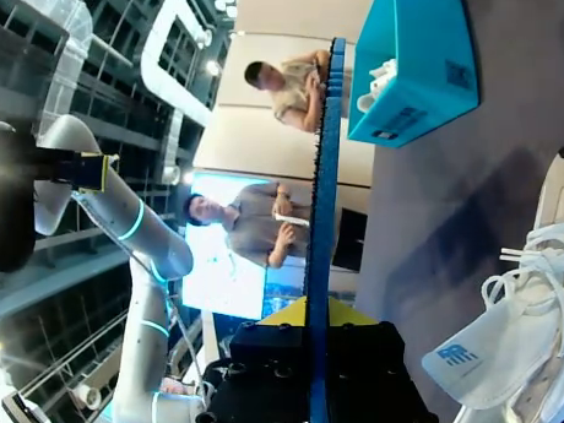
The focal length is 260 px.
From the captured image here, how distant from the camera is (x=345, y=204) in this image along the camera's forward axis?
1.901 metres

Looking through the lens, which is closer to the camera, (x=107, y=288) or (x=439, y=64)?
(x=439, y=64)

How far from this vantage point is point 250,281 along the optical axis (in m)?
1.857

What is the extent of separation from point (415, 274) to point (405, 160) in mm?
280

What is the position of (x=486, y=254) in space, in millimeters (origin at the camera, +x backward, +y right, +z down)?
(-252, 259, 59)

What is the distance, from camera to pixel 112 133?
3987 millimetres

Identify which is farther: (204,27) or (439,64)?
(204,27)

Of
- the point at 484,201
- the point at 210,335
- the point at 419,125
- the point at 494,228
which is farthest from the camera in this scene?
the point at 210,335

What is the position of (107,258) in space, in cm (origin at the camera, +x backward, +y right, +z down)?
(-434.8, -361.1, 95.7)

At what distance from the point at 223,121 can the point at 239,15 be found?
1.114 m

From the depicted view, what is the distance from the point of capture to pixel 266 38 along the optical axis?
6.934 ft

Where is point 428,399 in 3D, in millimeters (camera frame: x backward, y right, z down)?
(-295, 230, 322)

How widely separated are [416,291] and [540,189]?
1.079 feet

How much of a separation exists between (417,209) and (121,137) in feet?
17.600

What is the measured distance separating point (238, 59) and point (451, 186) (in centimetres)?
235.4

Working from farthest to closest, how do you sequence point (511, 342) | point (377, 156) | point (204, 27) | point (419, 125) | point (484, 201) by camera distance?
point (204, 27)
point (377, 156)
point (419, 125)
point (484, 201)
point (511, 342)

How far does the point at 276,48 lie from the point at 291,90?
100.8 centimetres

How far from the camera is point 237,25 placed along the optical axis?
2046 mm

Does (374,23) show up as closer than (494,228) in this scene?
No

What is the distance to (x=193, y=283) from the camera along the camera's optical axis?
1862 mm

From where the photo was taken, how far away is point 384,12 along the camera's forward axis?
0.432 meters

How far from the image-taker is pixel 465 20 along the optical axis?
0.860 ft

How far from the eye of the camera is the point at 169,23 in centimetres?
361.9
